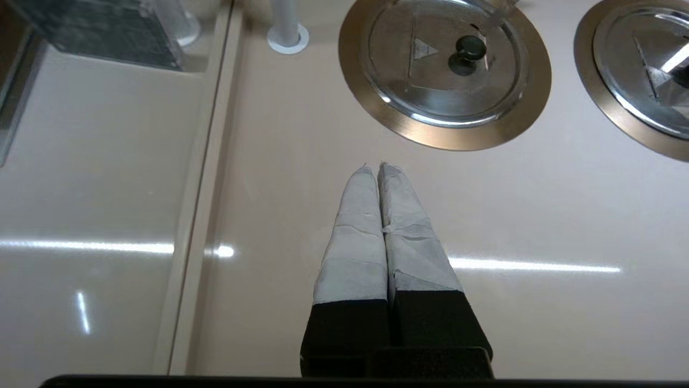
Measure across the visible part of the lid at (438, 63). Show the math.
Actual size ≈ 23.6 cm
Endpoints: (362, 63), (528, 63)
Size in pixels = 528 − 362 = 166 px
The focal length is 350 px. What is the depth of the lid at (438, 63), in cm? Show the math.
Distance = focal length × actual size / size in pixels = 350 × 23.6 / 166 = 49.8 cm
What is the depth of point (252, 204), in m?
0.402
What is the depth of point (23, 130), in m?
0.399
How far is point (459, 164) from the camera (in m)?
0.442
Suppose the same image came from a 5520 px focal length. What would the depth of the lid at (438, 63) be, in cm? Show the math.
Distance = focal length × actual size / size in pixels = 5520 × 23.6 / 166 = 784.8 cm
